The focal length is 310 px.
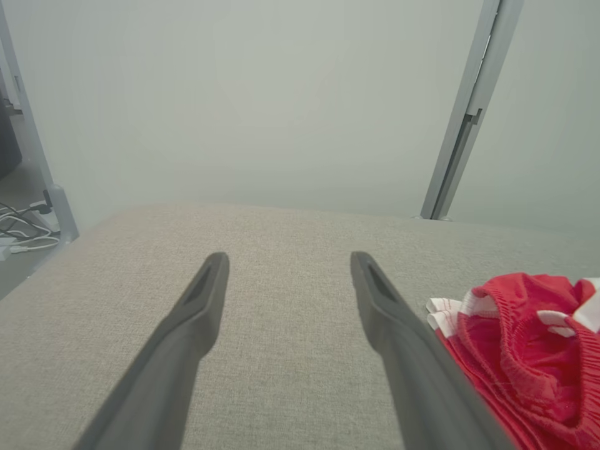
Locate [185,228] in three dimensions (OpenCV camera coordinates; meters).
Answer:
(-0.153, 0.005, 0.410)

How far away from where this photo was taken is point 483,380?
0.215 meters

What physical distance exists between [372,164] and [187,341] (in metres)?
0.590

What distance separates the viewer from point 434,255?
14.77 inches

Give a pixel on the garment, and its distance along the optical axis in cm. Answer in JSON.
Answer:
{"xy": [552, 356], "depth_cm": 21.6}

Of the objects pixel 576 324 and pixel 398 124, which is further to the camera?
pixel 398 124

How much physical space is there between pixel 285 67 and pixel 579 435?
55.9 cm

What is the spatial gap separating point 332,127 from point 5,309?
0.526 meters

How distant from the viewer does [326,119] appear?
57.0 cm

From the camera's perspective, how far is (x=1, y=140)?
1.485 meters

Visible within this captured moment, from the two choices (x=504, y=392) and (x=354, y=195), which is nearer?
(x=504, y=392)

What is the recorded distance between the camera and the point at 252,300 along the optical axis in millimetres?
291

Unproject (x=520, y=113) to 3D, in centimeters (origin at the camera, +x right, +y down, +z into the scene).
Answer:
(39.9, -20.2, 54.9)

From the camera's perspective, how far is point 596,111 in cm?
53.9

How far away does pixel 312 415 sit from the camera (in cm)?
20.5

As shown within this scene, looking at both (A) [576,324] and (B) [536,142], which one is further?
(B) [536,142]

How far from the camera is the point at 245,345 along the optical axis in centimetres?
24.7

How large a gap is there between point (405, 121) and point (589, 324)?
1.433 feet
